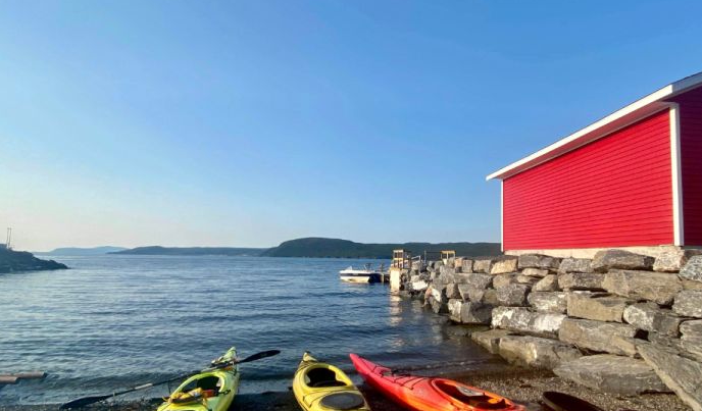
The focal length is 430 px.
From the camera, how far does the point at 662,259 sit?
8.36 metres

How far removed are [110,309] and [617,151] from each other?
24.6m

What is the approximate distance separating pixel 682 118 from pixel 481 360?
737 centimetres

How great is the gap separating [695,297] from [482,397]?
4246 millimetres

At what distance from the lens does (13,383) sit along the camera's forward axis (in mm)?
9774

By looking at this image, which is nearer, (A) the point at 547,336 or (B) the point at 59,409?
(B) the point at 59,409

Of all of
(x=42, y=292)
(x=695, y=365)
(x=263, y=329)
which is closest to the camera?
(x=695, y=365)

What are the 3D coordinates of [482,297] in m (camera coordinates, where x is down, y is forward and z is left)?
(3.37, 15.25, -4.79)

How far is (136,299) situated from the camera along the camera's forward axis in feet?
94.5

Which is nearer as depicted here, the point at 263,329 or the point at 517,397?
the point at 517,397

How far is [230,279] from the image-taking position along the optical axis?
49.0 m

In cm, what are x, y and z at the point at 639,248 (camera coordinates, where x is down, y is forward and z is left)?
(104, 987, -689)

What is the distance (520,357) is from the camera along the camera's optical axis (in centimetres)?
1024

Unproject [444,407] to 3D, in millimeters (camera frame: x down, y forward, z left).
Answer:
(2993, 6112, -1385)

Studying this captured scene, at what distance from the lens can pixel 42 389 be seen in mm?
9691

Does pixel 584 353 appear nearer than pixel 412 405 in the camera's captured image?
No

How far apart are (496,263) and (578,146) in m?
4.91

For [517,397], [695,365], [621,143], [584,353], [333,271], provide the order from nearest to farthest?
[695,365], [517,397], [584,353], [621,143], [333,271]

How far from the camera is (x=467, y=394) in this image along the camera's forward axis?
6356mm

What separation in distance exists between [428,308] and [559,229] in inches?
391

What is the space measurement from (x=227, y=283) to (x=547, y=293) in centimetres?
3754

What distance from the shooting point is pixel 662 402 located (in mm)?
6412

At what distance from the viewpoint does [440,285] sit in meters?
20.2
